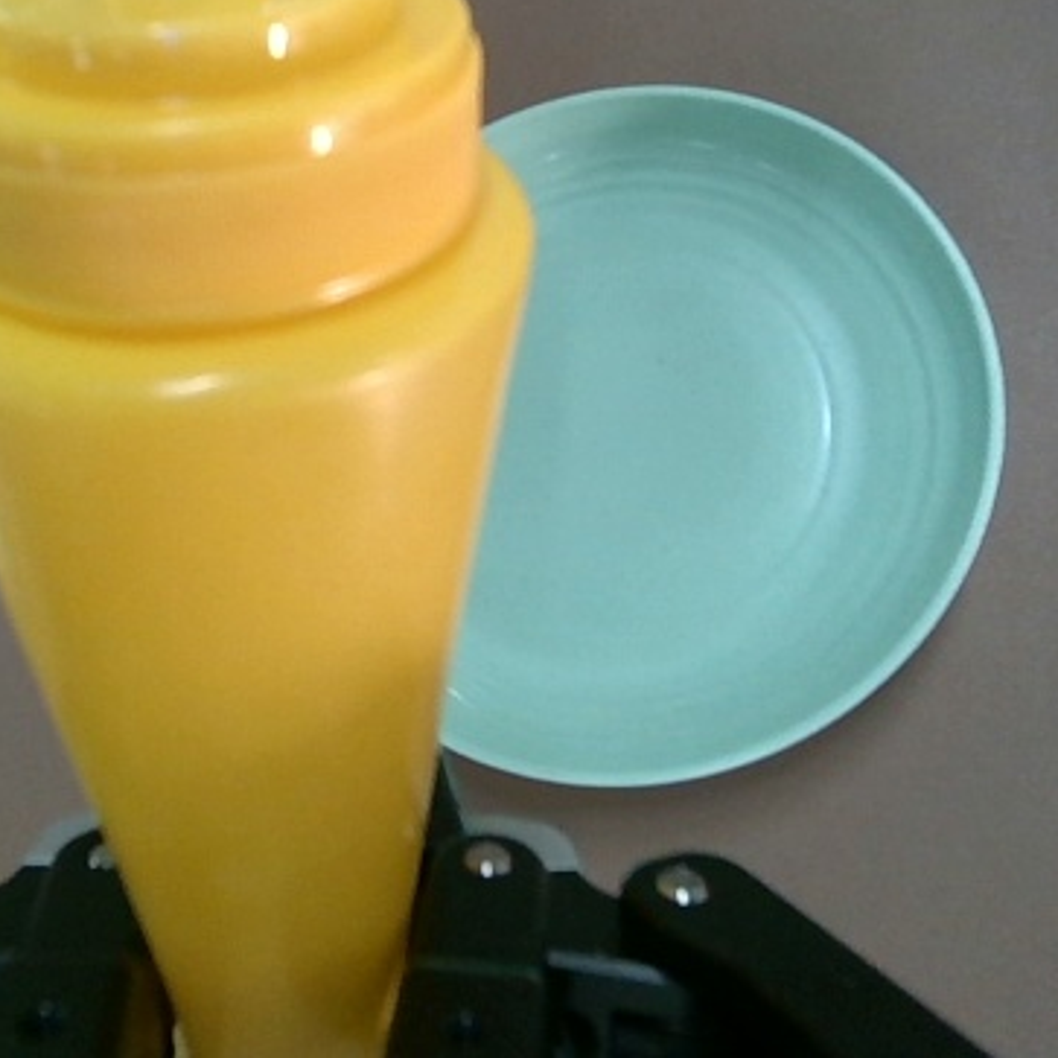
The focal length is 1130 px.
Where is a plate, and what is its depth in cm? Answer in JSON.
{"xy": [753, 444], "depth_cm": 30.8}
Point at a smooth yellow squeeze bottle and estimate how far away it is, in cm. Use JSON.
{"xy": [202, 272], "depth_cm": 6.0}
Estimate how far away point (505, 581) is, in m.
0.321
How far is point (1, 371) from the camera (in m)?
0.062
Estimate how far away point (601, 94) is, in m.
0.339
